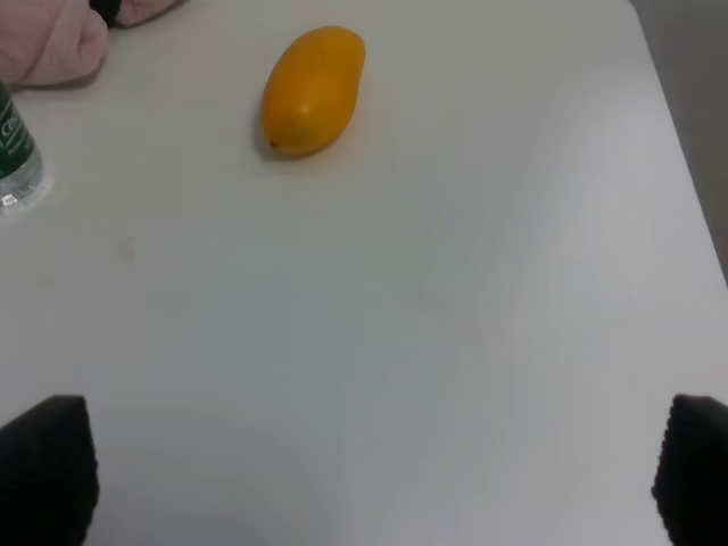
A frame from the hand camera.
Q1. Find the depth of the orange mango @ (313, 90). Spell it out.
A1. forty-six centimetres

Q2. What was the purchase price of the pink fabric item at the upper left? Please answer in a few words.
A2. Cannot be determined from the photo

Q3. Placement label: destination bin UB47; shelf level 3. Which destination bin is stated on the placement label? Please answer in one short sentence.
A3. The stated destination bin is UB47.

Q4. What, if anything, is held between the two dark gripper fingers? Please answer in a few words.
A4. Nothing; the gripper is empty

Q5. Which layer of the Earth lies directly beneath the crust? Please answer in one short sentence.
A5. The mantle lies directly beneath the Earth's crust.

Q6. How far off is the spot at (486, 243) from whoever took this picture? Spell it out.
A6. forty-five centimetres

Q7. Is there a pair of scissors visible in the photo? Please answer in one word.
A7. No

